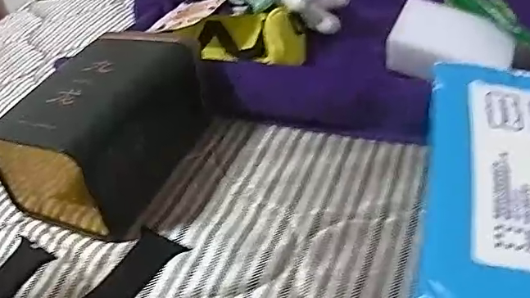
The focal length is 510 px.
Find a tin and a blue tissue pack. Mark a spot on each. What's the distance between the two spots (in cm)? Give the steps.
Tin: at (99, 143), depth ≈ 23.7 cm
Blue tissue pack: at (529, 217), depth ≈ 15.2 cm
Difference in the image plane ≈ 16.9 cm
Depth difference = 23.7 − 15.2 = 8.5 cm
Distance = √(difference in the image plane² + depth difference²) = √(16.9² + 8.5²) = 18.9 cm
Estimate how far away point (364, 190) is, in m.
0.261
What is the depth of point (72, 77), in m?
0.276
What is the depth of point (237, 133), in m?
0.315
